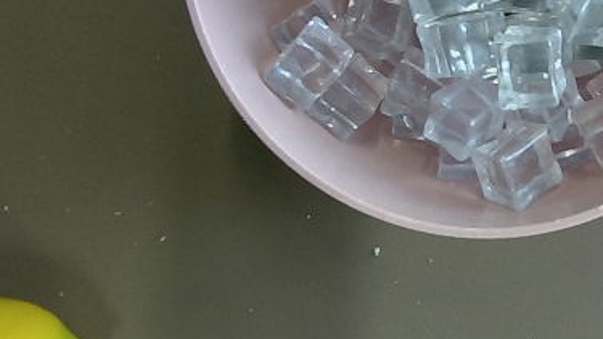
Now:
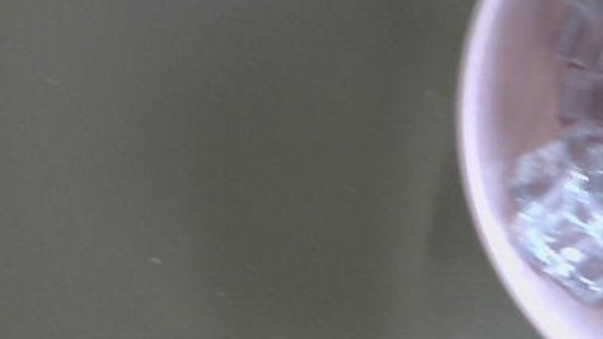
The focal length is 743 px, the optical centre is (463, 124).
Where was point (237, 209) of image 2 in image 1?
[58, 80]
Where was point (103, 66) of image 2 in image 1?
out of view
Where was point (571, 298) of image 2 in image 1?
[324, 133]
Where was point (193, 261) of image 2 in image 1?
[19, 129]
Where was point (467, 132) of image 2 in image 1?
out of view
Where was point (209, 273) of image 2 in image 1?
[34, 141]
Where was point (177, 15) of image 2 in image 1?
out of view
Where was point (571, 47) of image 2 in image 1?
out of view
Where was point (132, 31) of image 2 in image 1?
out of view
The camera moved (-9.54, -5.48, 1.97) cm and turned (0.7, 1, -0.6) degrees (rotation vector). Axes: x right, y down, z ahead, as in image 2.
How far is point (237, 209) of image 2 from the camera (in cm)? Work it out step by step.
Same point in image 1: (58, 80)
Lens distortion: small
With the camera's turn undone = (58, 80) rotated by (-0.7, -1, 0.6) degrees = (42, 84)
Disparity in x = 42 - 237 = -195 px
Pixels from centre = 42 - 463 = -421 px
Depth = (focal length * move right - pixels from centre * move ahead) / disparity = (743 * (-9.54) - (-421) * 1.97) / (-195) = (-7088.22 - (-829.37)) / (-195) = -6258.85 / (-195) = 32.1 cm
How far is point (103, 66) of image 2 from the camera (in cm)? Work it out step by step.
Same point in image 1: out of view, so can't triangulate
Estimated depth ~ 31.8 cm
